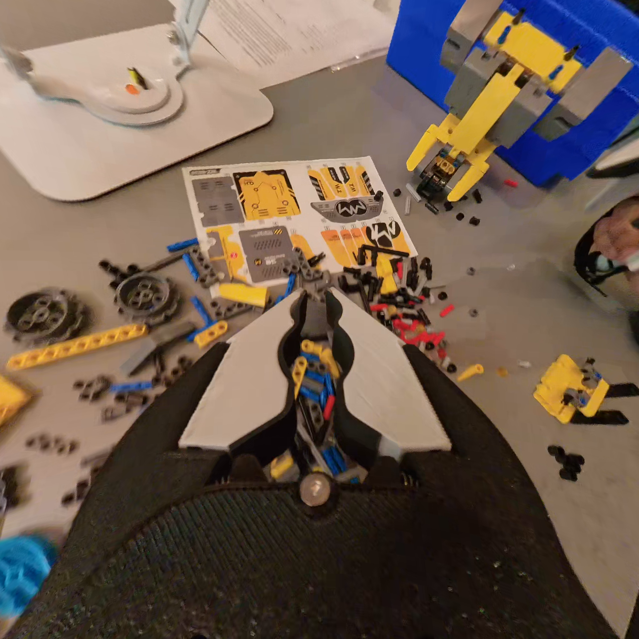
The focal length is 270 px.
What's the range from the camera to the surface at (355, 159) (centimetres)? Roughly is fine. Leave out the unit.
29
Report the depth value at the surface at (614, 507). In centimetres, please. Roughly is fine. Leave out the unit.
21
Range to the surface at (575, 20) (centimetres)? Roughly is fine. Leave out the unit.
35
